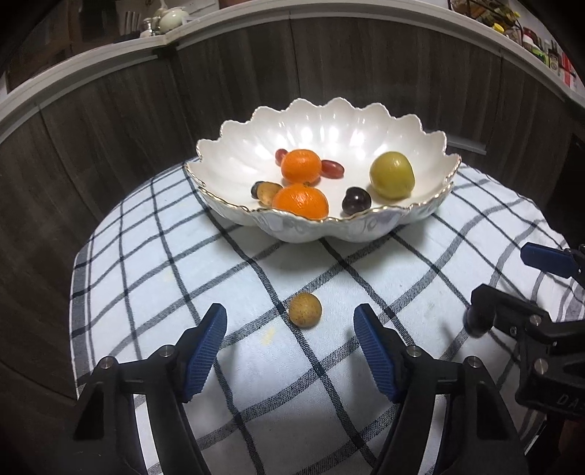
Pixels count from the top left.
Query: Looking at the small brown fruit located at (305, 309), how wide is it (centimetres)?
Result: 2.2 cm
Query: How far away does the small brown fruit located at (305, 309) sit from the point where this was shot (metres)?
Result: 0.139 m
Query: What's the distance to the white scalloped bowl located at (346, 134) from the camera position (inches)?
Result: 11.9 in
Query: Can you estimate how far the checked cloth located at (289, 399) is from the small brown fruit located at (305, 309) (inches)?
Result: 2.4 in
